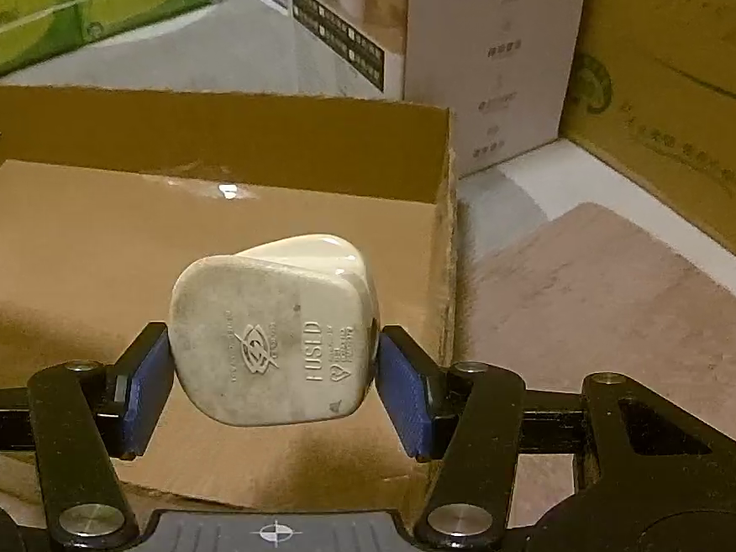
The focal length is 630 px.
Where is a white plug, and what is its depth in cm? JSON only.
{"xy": [274, 328], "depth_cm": 13.0}
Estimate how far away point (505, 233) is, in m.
0.328
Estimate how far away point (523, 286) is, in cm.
30.0
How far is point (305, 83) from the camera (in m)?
0.416
